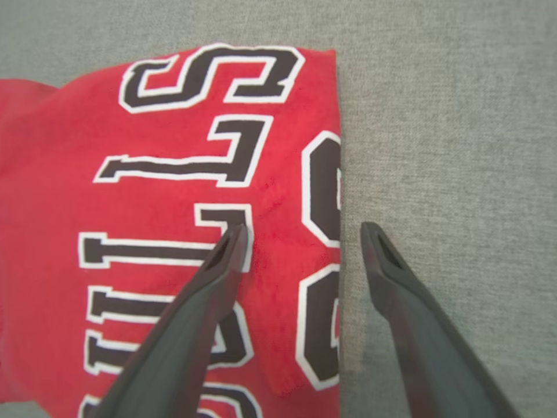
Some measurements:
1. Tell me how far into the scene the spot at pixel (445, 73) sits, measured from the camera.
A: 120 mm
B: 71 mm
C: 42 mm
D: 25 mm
A
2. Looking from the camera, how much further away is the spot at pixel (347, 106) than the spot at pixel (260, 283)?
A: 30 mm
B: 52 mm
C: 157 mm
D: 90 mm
A
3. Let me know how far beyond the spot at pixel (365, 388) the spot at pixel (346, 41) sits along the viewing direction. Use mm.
28 mm.
